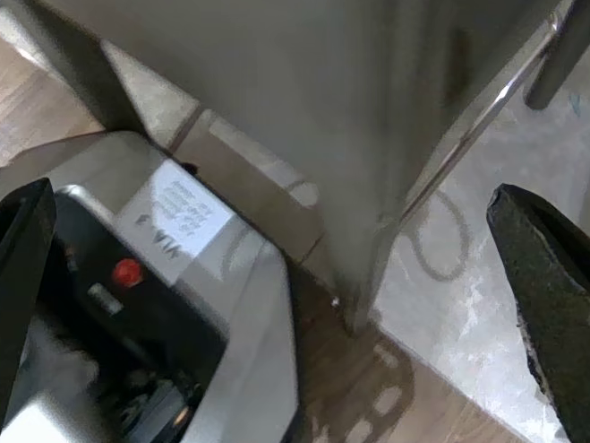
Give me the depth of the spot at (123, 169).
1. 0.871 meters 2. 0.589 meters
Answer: 2.
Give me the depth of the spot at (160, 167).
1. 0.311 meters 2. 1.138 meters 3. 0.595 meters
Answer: 3.
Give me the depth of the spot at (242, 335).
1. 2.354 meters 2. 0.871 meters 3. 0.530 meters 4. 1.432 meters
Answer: 3.
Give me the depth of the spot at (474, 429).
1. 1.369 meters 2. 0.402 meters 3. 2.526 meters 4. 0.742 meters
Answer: 4.
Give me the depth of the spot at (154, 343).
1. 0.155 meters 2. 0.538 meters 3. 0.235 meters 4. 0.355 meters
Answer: 2.
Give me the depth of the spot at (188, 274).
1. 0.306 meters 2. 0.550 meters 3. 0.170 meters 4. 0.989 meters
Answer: 2.
